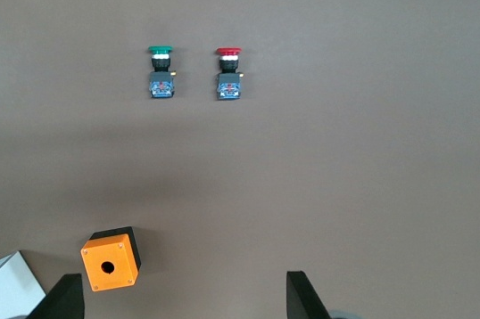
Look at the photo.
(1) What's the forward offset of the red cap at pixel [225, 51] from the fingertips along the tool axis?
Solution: About 379 millimeters, forward only.
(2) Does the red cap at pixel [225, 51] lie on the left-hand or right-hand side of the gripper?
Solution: My answer: right.
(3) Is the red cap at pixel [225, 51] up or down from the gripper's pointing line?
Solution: You'd move up.
